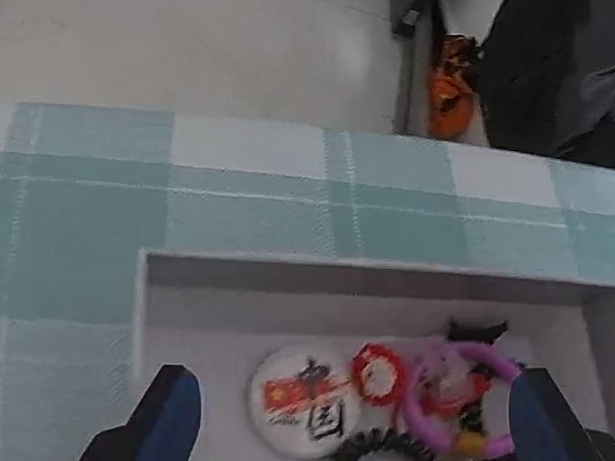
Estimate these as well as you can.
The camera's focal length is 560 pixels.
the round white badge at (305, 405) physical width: 4.1 cm.
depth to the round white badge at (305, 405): 19.3 cm.
